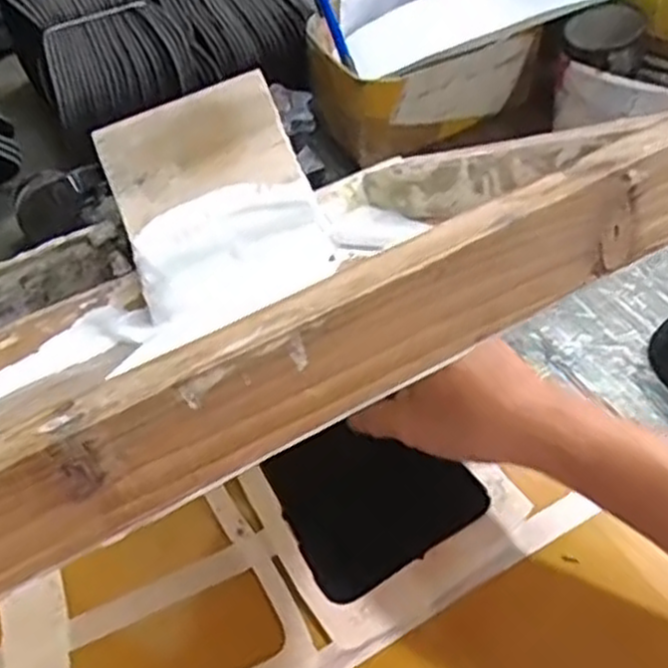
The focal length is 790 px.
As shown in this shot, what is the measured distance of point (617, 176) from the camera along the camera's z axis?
0.239 m

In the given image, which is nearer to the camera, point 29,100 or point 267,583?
point 267,583

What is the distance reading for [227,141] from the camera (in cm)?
40.9

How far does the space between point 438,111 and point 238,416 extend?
49.8cm

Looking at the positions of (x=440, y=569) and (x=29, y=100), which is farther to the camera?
(x=29, y=100)

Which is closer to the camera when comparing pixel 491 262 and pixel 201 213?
pixel 491 262

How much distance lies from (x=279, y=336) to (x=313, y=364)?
0.012m

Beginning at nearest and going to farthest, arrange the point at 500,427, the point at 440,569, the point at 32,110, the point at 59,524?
the point at 59,524 → the point at 500,427 → the point at 440,569 → the point at 32,110

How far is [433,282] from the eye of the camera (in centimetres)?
22.1

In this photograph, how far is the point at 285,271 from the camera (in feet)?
1.349

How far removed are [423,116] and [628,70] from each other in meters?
0.161

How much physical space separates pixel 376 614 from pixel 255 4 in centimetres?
52.4

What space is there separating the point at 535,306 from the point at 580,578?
21.7 centimetres

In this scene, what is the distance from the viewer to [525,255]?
232 millimetres

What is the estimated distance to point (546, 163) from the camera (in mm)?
330

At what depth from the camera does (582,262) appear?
0.789ft

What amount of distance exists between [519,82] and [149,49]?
0.321 meters

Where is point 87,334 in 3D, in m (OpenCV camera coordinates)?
(-0.132, 0.000, 0.413)

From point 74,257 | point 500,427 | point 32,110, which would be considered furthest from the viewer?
point 32,110

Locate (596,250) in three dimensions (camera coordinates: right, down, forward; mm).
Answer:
(79, -25, 241)

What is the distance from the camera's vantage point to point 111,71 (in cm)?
64.4

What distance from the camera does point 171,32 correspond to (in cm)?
66.1

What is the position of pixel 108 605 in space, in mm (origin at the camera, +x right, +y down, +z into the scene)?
(-114, 138, 393)
